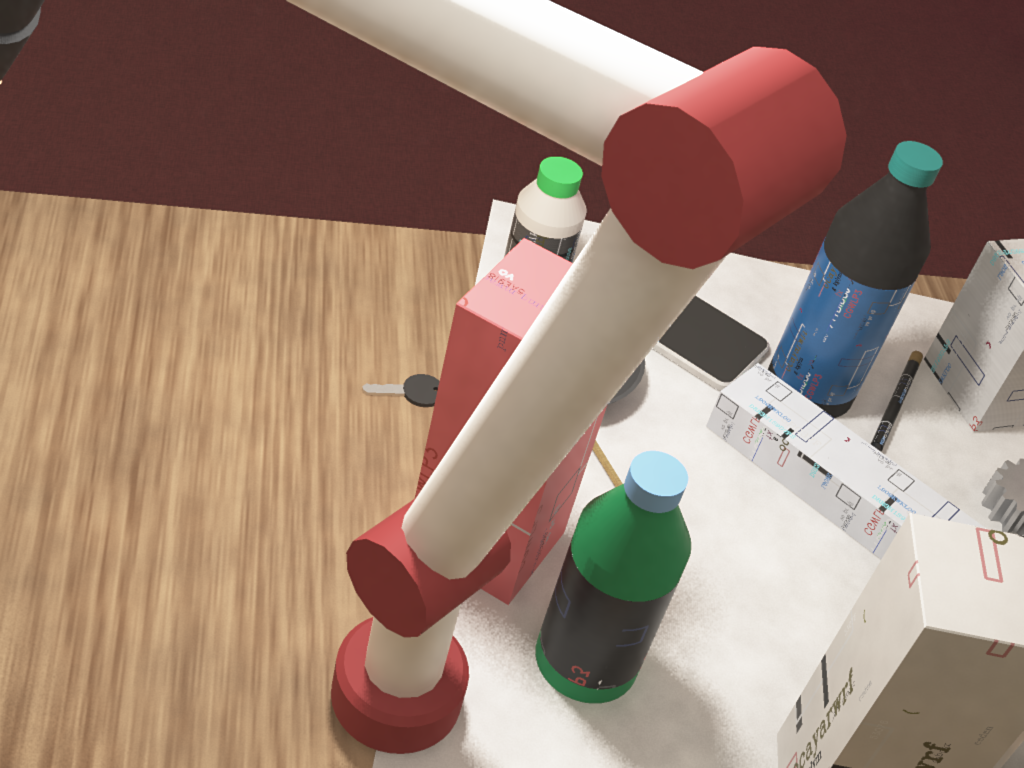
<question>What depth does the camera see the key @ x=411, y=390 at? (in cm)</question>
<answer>95.1 centimeters</answer>
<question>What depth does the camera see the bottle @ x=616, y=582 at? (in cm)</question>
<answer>73.2 centimeters</answer>
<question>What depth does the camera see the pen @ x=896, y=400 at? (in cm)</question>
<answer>102.5 centimeters</answer>
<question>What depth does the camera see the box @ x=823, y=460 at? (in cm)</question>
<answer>92.9 centimeters</answer>
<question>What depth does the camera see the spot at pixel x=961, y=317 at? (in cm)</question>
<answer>103.0 centimeters</answer>
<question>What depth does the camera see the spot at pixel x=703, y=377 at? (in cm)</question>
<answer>101.1 centimeters</answer>
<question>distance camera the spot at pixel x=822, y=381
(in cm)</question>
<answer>98.4 centimeters</answer>
